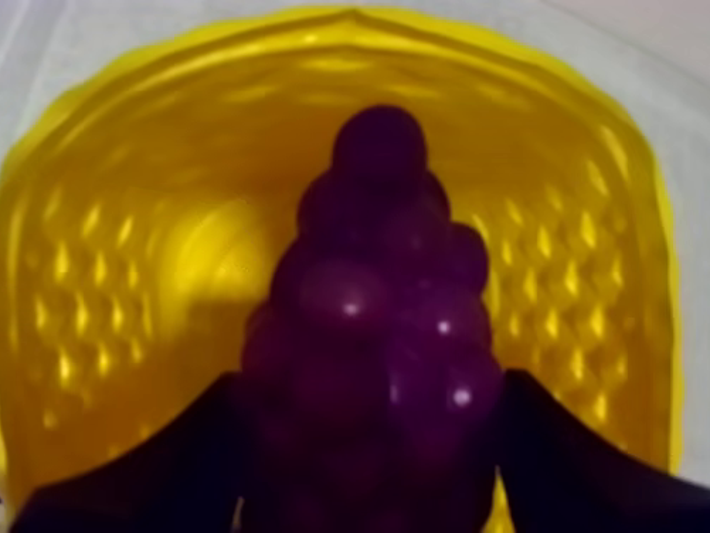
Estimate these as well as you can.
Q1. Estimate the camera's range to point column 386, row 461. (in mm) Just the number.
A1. 98

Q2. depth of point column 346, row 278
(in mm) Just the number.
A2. 102

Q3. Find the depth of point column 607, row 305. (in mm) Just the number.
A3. 161

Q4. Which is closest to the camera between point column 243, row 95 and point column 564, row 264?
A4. point column 243, row 95

